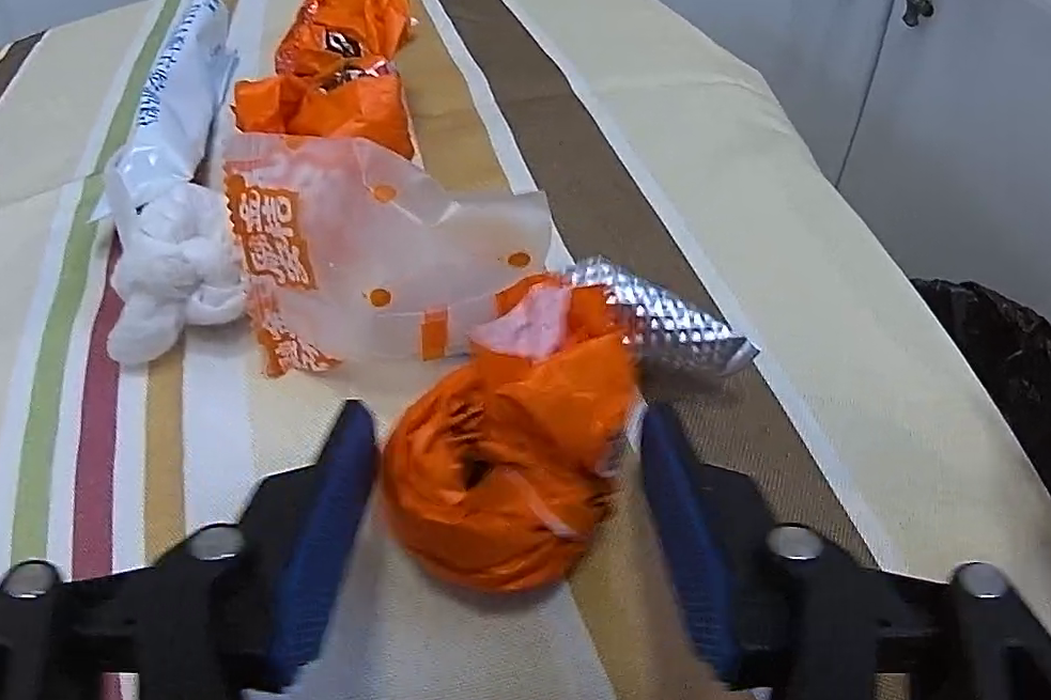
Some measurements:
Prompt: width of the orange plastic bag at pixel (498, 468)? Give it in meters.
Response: It's about 0.037 meters across.

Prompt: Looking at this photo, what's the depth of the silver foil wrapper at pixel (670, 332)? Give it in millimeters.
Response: Approximately 133 millimeters.

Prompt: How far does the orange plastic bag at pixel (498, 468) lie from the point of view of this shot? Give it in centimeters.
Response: That's 10.3 centimeters.

